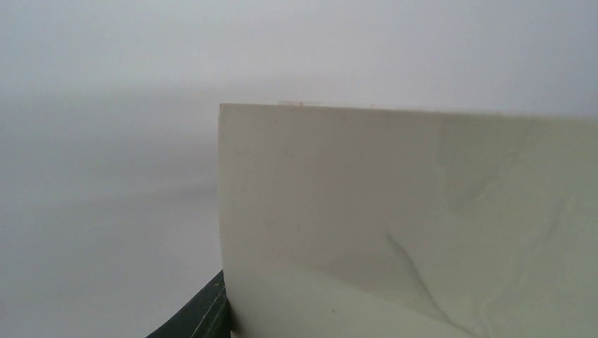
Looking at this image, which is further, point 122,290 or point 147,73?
point 122,290

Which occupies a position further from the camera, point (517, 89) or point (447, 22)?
point (517, 89)

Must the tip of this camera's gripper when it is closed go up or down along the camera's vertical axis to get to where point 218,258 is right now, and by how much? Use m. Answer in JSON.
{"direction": "down", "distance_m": 0.064}

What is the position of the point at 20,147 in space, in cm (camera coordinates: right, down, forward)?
(-17.5, -1.3, 18.9)

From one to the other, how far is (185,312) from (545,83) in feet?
1.45

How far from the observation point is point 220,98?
217 mm

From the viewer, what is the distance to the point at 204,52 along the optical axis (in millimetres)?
195

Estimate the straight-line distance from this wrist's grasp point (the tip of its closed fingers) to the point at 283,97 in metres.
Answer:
0.17

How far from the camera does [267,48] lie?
208mm

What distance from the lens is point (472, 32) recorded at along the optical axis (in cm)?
26.6

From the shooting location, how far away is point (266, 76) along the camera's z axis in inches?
8.66

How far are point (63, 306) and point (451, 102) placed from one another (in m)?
0.43

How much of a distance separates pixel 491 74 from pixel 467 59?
4.5 centimetres

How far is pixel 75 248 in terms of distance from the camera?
0.827 feet

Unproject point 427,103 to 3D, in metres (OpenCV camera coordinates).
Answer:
(0.125, -0.064, 0.299)

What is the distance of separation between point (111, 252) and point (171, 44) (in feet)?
0.64

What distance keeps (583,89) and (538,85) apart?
9.9 cm

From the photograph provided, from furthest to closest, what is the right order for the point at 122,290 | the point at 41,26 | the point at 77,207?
1. the point at 122,290
2. the point at 77,207
3. the point at 41,26

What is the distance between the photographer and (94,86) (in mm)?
184

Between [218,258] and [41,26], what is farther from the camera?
[218,258]

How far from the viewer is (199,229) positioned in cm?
29.1

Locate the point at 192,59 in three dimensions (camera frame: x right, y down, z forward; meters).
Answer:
(-0.069, -0.070, 0.194)

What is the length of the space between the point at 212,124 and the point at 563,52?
1.235 ft

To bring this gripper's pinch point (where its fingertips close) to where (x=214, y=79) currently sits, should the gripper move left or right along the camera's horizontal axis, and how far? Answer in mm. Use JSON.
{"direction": "left", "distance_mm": 60}

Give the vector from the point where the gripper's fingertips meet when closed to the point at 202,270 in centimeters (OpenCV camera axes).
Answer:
(-10.9, 7.6, 23.6)

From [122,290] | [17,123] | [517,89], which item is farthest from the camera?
[517,89]

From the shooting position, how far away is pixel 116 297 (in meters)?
0.31
